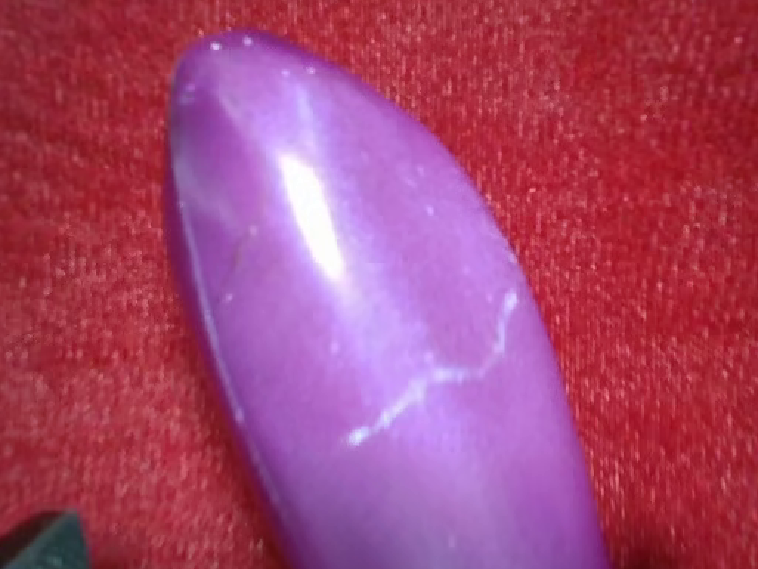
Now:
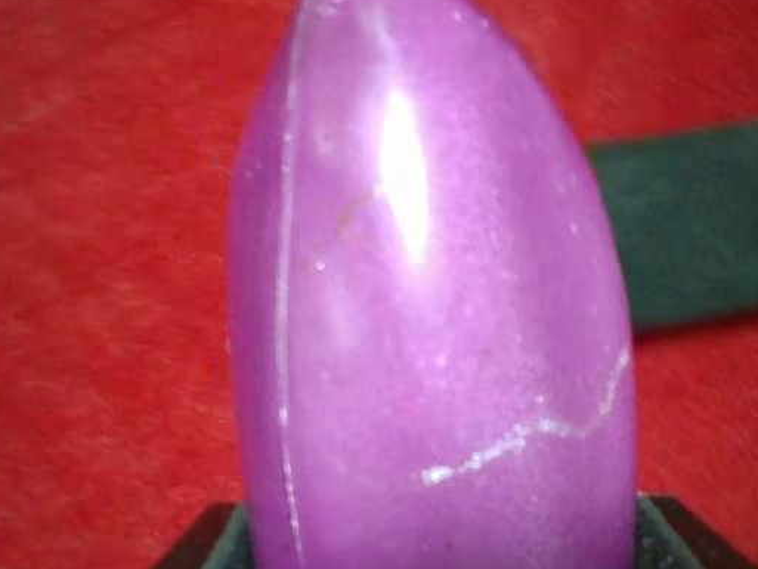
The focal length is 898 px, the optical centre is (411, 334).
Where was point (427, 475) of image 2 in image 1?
moved
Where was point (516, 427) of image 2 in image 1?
moved
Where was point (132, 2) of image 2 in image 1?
out of view
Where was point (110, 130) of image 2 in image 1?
[646, 456]
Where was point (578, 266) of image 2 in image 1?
moved
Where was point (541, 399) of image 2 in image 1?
moved
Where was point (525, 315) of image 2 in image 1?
moved
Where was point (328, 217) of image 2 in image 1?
moved
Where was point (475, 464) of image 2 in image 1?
moved
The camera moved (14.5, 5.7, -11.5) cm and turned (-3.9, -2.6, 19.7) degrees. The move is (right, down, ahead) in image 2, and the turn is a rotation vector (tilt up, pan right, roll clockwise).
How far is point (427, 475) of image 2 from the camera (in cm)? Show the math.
In image 1: it moved, so can't triangulate
Estimated depth ≈ 9.4 cm
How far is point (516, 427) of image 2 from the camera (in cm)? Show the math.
In image 1: it moved, so can't triangulate
Estimated depth ≈ 9.5 cm
